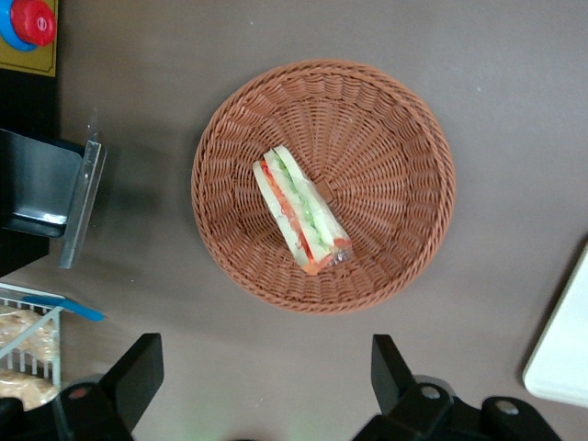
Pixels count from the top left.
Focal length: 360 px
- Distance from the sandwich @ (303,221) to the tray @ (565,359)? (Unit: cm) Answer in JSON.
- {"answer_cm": 44.1}
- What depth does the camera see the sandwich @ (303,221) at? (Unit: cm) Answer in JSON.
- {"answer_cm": 35.8}
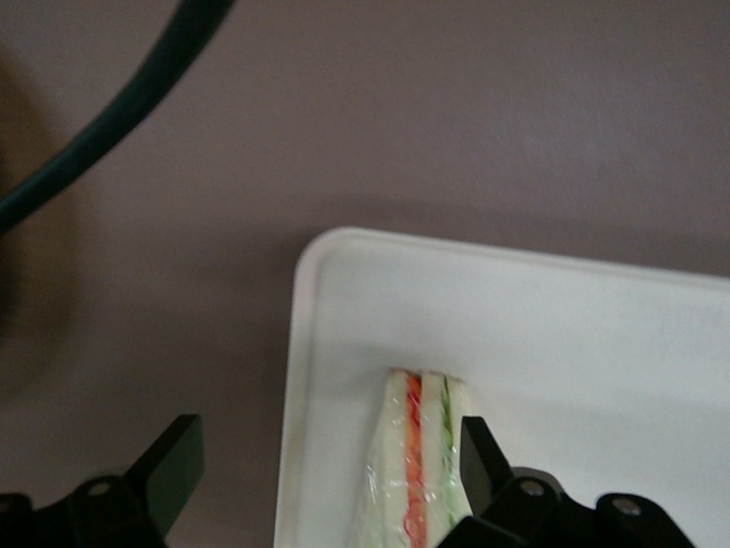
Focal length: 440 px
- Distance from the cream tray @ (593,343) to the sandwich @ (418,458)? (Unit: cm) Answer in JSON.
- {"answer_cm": 11.8}
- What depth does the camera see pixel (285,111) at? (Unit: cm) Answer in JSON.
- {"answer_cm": 25.7}
